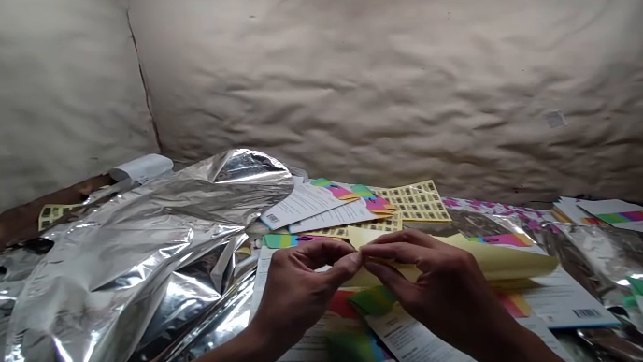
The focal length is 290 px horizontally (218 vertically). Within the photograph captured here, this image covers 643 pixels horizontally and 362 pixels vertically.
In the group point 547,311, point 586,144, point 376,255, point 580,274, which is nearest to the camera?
point 376,255

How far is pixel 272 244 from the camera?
1.642 feet

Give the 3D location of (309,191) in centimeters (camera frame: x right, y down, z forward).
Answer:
(-2.4, 2.9, 63.4)

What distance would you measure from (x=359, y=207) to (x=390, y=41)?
0.412 m

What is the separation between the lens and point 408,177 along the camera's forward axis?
0.683 m

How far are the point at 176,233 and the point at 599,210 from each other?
80.4cm

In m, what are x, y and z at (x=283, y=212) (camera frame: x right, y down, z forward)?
(-0.068, 0.075, 0.558)

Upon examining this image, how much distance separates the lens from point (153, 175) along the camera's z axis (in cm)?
66.2

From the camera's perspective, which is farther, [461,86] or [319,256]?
[461,86]

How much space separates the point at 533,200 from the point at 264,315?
0.674 m

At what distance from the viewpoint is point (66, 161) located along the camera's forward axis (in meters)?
0.552

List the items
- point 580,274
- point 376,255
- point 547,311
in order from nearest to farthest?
point 376,255
point 547,311
point 580,274

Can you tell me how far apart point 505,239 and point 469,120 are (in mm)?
300

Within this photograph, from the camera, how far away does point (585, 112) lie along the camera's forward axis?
0.502m

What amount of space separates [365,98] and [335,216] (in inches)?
12.40

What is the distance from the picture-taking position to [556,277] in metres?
0.446

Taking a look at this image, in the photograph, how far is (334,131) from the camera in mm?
636

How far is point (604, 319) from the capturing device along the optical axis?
1.261 ft

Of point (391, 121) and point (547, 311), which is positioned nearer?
point (547, 311)

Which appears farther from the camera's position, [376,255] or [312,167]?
[312,167]

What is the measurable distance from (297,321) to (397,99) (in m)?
0.504

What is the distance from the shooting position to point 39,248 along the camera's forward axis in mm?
487

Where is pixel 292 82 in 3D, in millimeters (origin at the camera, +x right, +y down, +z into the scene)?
(-59, -268, 580)
